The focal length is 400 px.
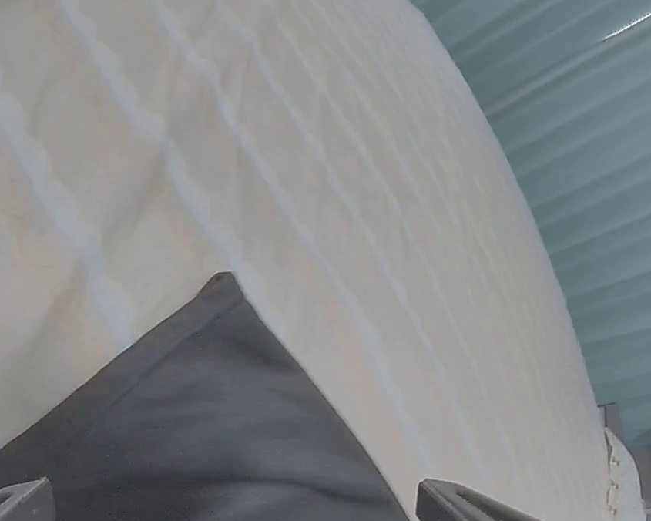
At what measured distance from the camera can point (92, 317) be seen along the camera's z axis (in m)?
0.15

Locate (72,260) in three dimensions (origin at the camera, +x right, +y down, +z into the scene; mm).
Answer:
(-111, -1, 153)

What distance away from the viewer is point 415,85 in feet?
2.18

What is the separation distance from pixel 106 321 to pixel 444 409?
315 millimetres

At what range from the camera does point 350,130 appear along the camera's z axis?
0.41 meters

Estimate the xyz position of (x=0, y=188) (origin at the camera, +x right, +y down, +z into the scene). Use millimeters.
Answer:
(-140, -35, 138)

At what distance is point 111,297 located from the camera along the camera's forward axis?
6.43 inches

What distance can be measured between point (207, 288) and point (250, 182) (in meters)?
0.09

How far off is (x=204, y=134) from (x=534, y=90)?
4.682 feet

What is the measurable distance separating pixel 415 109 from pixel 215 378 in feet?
1.78

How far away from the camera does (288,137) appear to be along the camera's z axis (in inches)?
12.58

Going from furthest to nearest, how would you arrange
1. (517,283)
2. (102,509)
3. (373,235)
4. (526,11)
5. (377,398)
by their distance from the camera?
(526,11) → (517,283) → (373,235) → (377,398) → (102,509)

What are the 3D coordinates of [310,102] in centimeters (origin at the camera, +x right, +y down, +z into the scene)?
(-1.0, -14.8, 36.8)

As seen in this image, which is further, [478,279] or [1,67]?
[478,279]

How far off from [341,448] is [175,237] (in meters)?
0.16

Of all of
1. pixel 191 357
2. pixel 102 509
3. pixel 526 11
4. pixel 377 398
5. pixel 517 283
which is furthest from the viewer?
pixel 526 11

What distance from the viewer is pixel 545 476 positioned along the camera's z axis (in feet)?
1.89

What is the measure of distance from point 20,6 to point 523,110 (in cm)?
151.3

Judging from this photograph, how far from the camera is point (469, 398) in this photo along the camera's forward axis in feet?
1.36

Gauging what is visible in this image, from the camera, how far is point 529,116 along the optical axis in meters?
1.35

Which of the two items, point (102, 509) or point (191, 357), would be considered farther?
point (191, 357)

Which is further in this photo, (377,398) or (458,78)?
(458,78)

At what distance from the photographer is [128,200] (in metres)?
0.19
